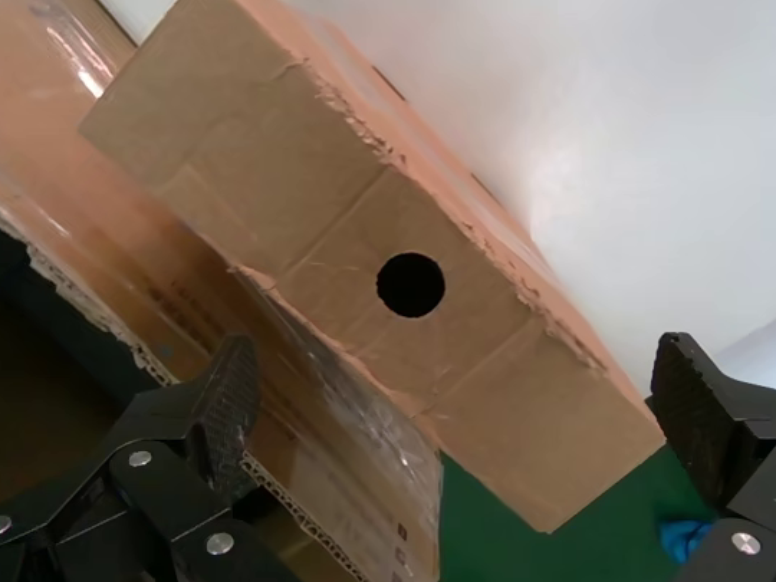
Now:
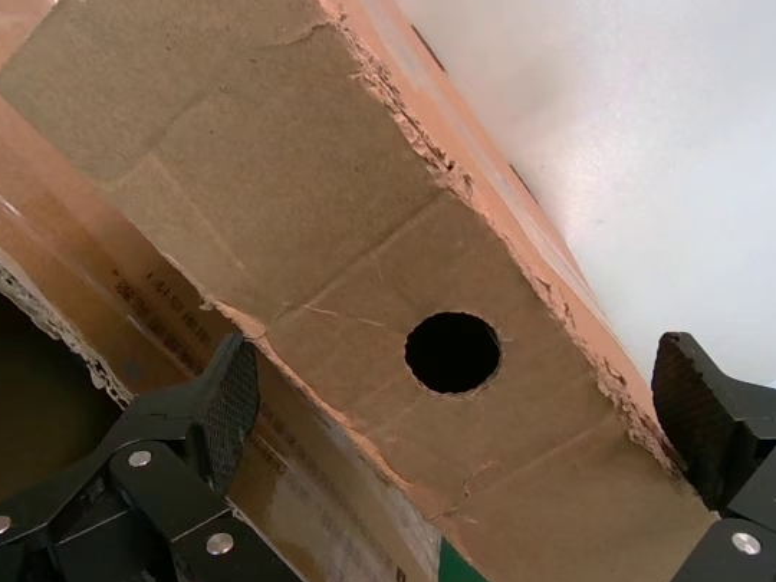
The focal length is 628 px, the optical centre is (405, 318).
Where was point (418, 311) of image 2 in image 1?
[382, 255]
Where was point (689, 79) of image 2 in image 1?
[618, 86]
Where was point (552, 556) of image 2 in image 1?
[508, 449]
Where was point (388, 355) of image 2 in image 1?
[365, 291]
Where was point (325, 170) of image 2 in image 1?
[308, 168]
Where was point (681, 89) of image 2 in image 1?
[613, 95]
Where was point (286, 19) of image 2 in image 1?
[269, 64]
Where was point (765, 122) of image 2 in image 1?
[689, 116]
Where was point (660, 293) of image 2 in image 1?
[621, 275]
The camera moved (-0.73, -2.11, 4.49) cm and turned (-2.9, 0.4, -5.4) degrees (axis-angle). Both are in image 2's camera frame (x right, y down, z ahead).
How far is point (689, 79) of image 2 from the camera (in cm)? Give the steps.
Same point in image 1: (618, 86)
Lens distortion: small
Corrected for the turn = (618, 86) rotated by (2.9, -0.4, 5.4) degrees = (640, 71)
Shift in x = 640 - 689 = -49 px
Pixels from centre = 640 - 405 = 235 px
Depth = (focal length × move right - pixels from centre × move ahead) / shift = (628 × (-0.73) - 235 × 4.49) / (-49) = (-458.44 - 1055.15) / (-49) = -1513.59 / (-49) = 30.9 cm
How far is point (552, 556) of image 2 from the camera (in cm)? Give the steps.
Same point in image 1: (508, 449)
Lens distortion: small
Corrected for the turn = (508, 449) rotated by (2.9, -0.4, 5.4) degrees = (491, 425)
Shift in y = 425 - 556 = -131 px
Pixels from centre = 425 - 318 = 107 px
Depth = (focal length × move down - pixels from centre × move ahead) / shift = (628 × (-2.11) - 107 × 4.49) / (-131) = (-1325.08 - 480.43) / (-131) = -1805.51 / (-131) = 13.8 cm
